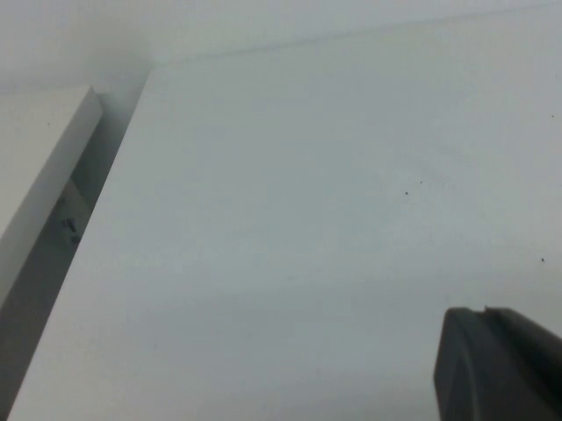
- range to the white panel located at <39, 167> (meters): 0.472
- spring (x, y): Not in view
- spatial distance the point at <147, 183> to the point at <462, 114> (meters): 0.252
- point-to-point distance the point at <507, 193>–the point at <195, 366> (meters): 0.218
